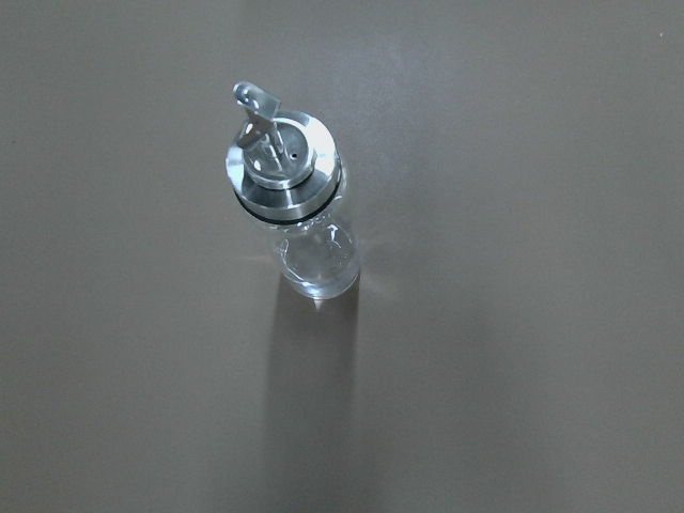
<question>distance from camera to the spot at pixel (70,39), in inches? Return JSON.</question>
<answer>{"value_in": 17.8}</answer>
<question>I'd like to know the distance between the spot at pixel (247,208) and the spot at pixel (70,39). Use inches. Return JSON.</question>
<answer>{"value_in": 13.8}</answer>
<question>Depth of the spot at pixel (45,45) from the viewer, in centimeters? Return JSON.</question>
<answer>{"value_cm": 45.2}</answer>
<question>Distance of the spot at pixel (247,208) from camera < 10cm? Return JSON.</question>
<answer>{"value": false}</answer>
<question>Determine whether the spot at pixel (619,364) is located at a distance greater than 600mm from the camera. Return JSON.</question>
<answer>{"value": false}</answer>
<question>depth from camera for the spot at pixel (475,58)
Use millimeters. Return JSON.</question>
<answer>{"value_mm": 428}</answer>
